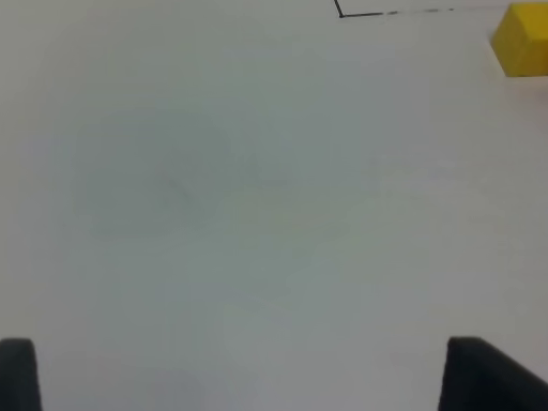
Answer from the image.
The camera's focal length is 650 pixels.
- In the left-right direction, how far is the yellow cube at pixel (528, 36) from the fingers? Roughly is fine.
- My estimate is 21 centimetres right.
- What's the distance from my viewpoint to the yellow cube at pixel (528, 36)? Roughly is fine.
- The depth is 47 centimetres.
